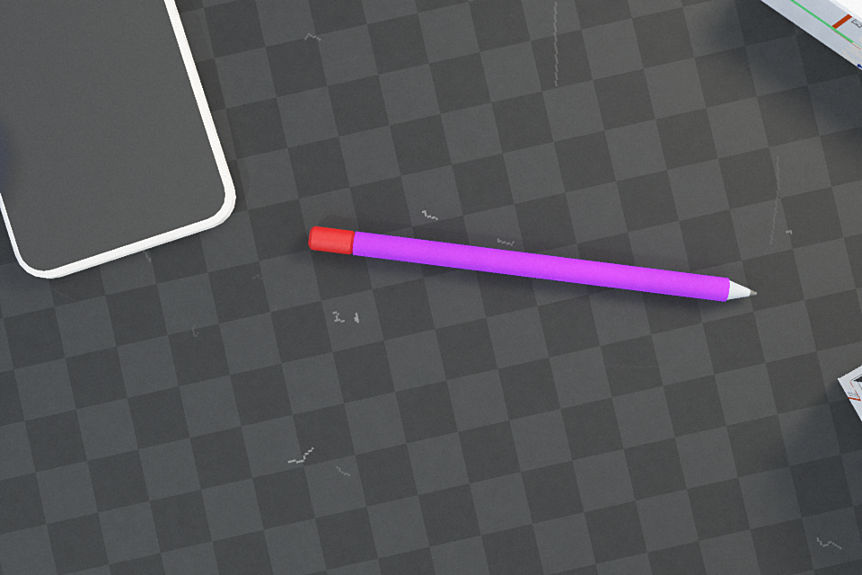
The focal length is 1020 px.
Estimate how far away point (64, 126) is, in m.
0.33
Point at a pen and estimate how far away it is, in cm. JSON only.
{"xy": [525, 264], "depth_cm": 32.9}
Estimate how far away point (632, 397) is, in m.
0.34
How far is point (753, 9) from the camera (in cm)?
33.9
